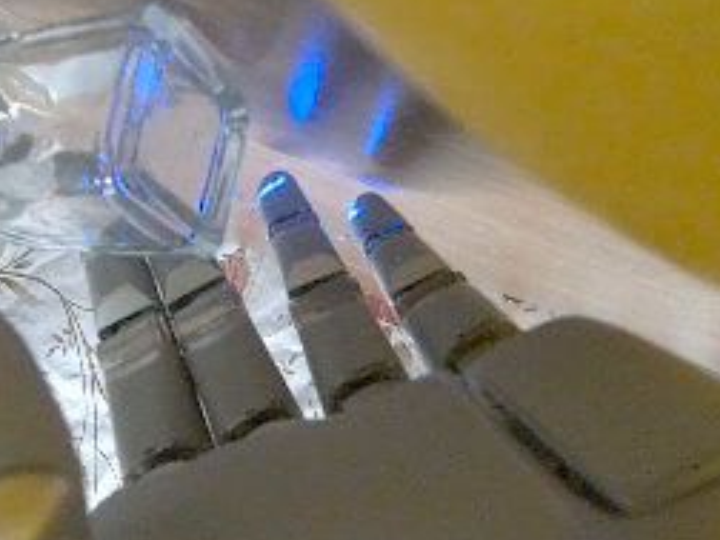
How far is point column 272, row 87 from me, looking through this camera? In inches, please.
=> 5.8 in.
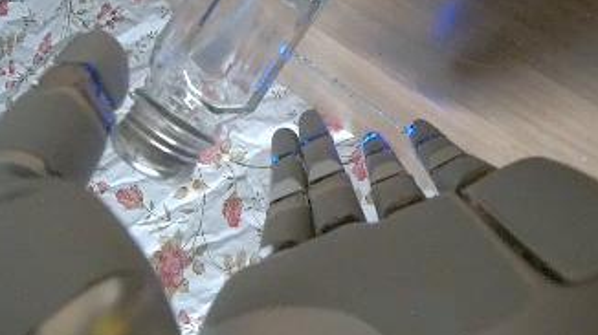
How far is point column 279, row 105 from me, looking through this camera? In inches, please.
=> 24.2 in.
